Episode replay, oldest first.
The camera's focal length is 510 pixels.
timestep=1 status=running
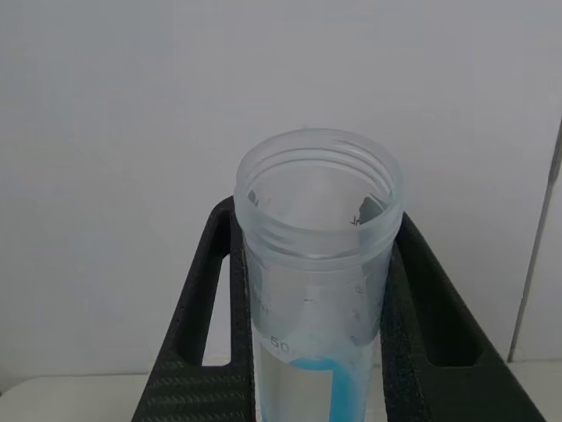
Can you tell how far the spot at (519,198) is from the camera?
292 millimeters
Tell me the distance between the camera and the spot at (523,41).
244 millimeters
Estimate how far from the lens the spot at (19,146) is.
285 millimeters
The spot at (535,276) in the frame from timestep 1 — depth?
324 millimeters
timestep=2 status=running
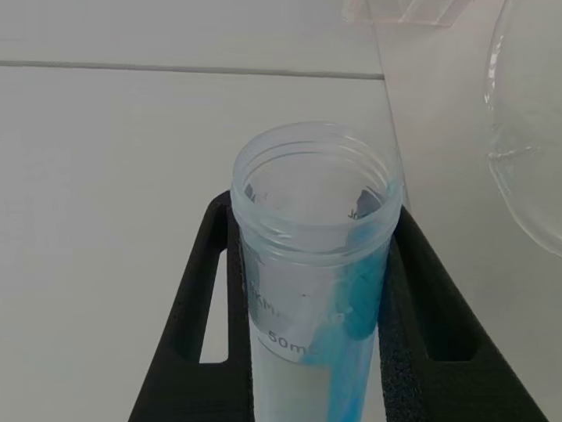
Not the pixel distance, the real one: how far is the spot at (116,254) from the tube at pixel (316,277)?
250 millimeters
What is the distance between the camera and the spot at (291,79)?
392 millimeters
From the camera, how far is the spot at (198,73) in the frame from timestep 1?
258 millimeters
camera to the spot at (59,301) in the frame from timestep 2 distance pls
307 millimeters
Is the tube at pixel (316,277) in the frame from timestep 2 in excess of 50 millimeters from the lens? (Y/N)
Y
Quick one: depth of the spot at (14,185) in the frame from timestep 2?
324 millimeters
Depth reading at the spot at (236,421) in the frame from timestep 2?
69 millimeters
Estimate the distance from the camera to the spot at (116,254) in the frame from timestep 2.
324 millimeters
